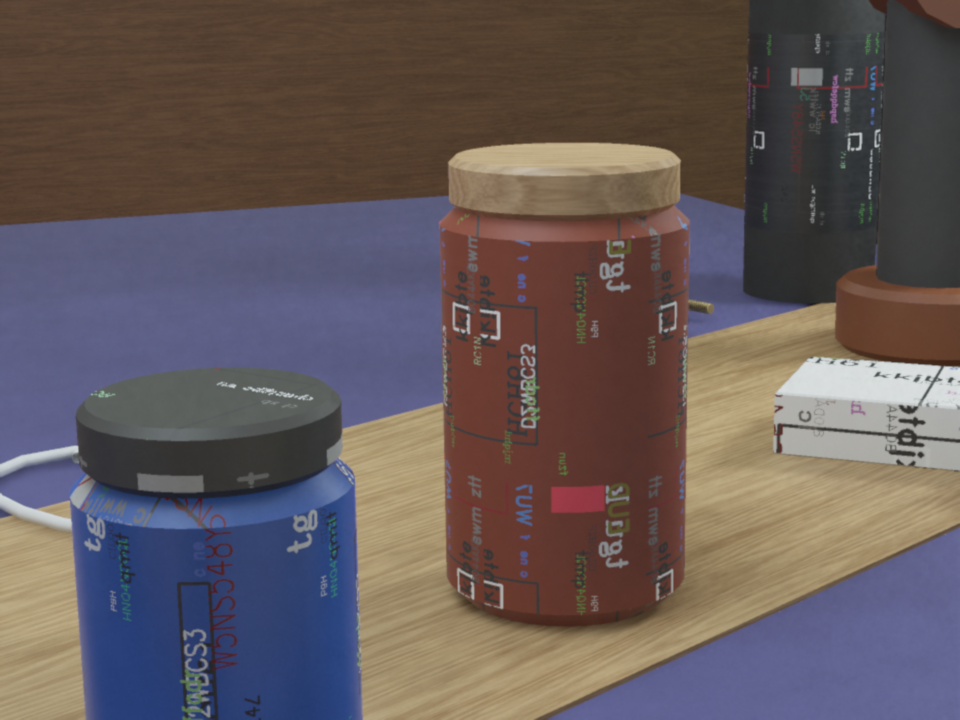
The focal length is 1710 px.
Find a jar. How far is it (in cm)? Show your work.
Pixel: (565, 380)
Endpoints: (565, 143), (565, 626)
Apparent size = 626 - 143 = 483 px
True size ≈ 14.5 cm
Depth = focal length × true size / apparent size = 1710 × 14.5 / 483 = 51.3 cm
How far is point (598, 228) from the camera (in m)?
0.478
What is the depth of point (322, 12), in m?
4.301
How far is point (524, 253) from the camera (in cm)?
47.8
